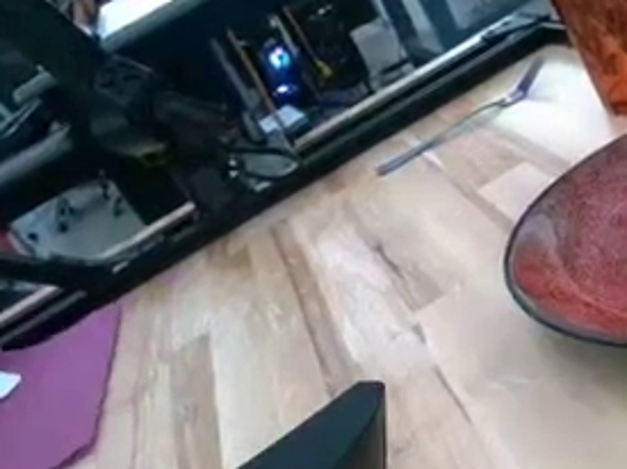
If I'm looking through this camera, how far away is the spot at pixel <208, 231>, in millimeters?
760 mm.
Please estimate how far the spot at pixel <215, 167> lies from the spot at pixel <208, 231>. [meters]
0.06 m.
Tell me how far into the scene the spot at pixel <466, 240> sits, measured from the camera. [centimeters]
49 cm.
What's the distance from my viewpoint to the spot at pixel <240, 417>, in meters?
0.44 m.
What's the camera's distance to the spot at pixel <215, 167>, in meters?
0.74 m.
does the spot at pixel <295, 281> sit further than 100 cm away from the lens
No.
